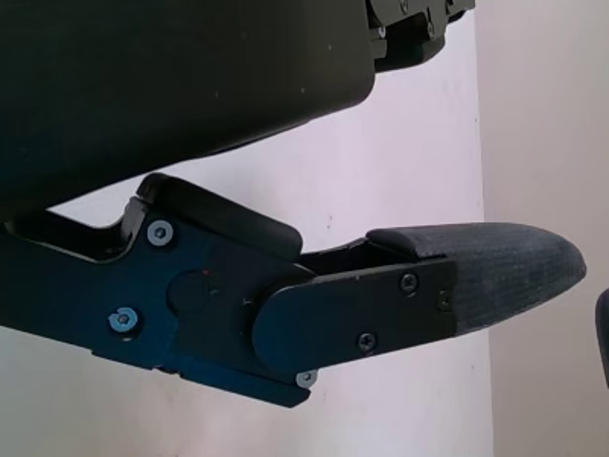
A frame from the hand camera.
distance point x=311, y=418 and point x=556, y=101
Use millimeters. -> About 381 mm
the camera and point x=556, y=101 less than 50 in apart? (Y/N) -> Y
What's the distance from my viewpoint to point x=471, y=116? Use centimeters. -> About 53.9 cm
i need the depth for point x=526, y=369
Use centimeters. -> About 61.7 cm
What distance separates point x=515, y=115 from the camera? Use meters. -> About 0.549 m
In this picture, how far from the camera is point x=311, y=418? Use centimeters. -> About 31.1 cm
